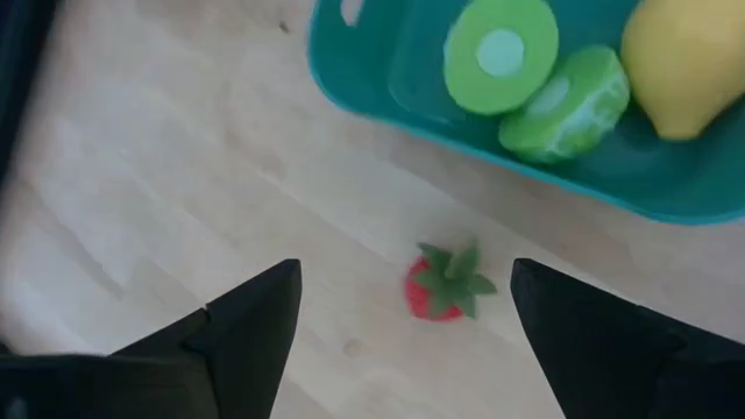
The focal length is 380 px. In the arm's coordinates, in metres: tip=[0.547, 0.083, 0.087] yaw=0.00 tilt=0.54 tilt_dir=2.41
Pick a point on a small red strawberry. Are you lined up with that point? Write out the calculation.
Small red strawberry: pixel (444, 284)
Spot straight below the gripper: (454, 258)
Gap right in the image ≈ -0.003 m
Gap up in the image ≈ -0.010 m
Image right, in the arm's axes = (cos(yaw), sin(yaw)) = (cos(0.00), sin(0.00)) = (1.000, 0.000)
Image up, in the arm's axes = (-sin(yaw), cos(yaw)) = (0.000, 1.000)
Move = gap right × image right + gap up × image up = -0.003 × (1.000, 0.000) + (-0.010) × (0.000, 1.000) = (-0.003, -0.010) m
New position = tip + move = (0.547, 0.083) + (-0.003, -0.010) = (0.544, 0.073) m
Distance to move = √((-0.003)² + (-0.010)²) = 0.010 m
Lined up (within 0.02 m)? 0.010 < 0.02, so yes
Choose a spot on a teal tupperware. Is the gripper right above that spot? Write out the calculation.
Teal tupperware: pixel (671, 180)
Spot straight below the gripper: (454, 258)
Gap right in the image ≈ 0.082 m
Gap up in the image ≈ 0.032 m
Image right, in the arm's axes = (cos(yaw), sin(yaw)) = (cos(0.00), sin(0.00)) = (1.000, 0.000)
Image up, in the arm's axes = (-sin(yaw), cos(yaw)) = (0.000, 1.000)
Move = gap right × image right + gap up × image up = 0.082 × (1.000, 0.000) + 0.032 × (0.000, 1.000) = (0.082, 0.032) m
New position = tip + move = (0.547, 0.083) + (0.082, 0.032) = (0.629, 0.115) m
Distance to move = √(0.082² + 0.032²) = 0.088 m
Lined up (within 0.02 m)? 0.088 ≥ 0.02, so no
